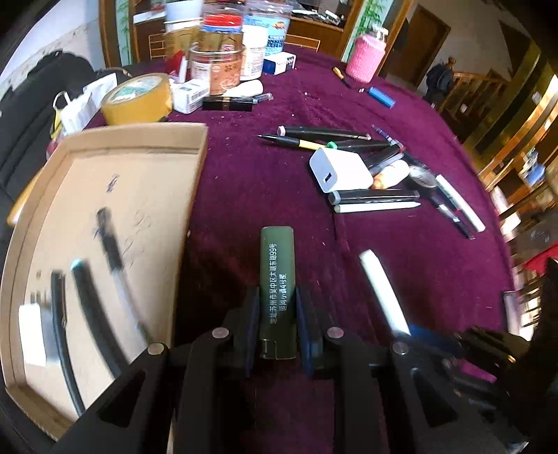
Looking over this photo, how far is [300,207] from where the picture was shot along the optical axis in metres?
0.210

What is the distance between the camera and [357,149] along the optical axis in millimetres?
249

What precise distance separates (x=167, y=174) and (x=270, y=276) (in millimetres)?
148

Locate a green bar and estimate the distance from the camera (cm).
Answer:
[277,279], 11.9 cm

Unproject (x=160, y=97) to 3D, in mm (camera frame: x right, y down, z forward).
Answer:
(-157, -183, 212)

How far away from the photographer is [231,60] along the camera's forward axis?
0.227 metres

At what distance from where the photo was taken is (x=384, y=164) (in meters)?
0.256

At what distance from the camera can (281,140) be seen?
0.230 m

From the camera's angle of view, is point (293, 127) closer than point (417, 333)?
No

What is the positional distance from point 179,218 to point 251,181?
0.083 m

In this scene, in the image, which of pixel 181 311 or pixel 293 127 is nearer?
pixel 181 311

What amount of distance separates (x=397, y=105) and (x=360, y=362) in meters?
0.608

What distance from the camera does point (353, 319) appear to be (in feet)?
0.553

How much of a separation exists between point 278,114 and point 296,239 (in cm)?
20.3

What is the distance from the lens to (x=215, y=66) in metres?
0.226

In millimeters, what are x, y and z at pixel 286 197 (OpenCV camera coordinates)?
(8, -37, 212)

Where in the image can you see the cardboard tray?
[195,168]

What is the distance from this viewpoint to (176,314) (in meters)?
0.142

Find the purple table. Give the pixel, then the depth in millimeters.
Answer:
(244, 196), 204 millimeters

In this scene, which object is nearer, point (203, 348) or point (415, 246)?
point (203, 348)
